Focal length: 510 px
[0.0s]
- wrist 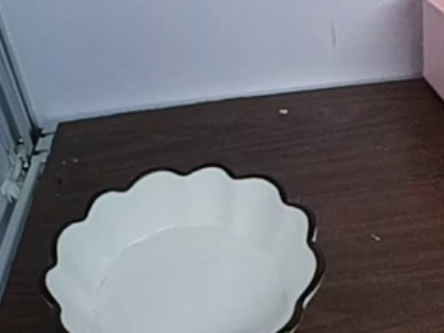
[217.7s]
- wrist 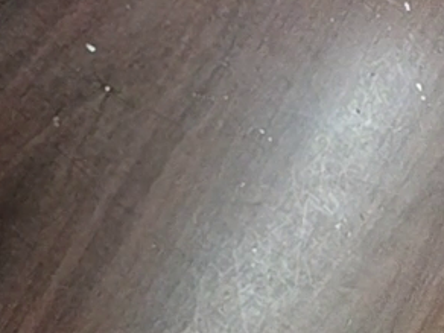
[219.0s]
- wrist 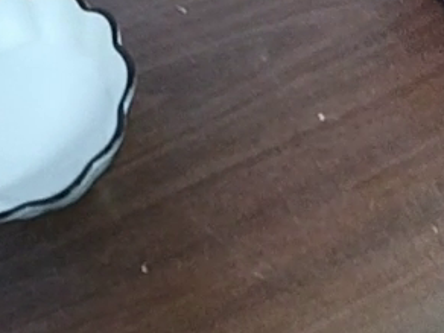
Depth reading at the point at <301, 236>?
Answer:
about 26.8 cm
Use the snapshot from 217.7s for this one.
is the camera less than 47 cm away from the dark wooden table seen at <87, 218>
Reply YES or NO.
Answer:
YES
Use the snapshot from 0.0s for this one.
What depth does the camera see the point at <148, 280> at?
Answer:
about 28.2 cm
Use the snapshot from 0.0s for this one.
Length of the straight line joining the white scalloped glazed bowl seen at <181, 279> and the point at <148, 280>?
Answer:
about 1.9 cm
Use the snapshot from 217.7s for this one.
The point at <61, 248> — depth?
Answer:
about 22.4 cm
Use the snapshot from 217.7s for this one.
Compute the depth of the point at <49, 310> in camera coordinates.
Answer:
about 22.0 cm
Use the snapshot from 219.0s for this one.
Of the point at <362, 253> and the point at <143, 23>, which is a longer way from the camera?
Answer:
the point at <143, 23>
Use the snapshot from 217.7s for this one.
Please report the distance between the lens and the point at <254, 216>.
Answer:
about 25.5 cm
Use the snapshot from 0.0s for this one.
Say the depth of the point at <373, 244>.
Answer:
about 30.3 cm
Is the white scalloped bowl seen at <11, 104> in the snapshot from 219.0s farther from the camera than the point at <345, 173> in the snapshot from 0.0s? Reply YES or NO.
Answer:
NO
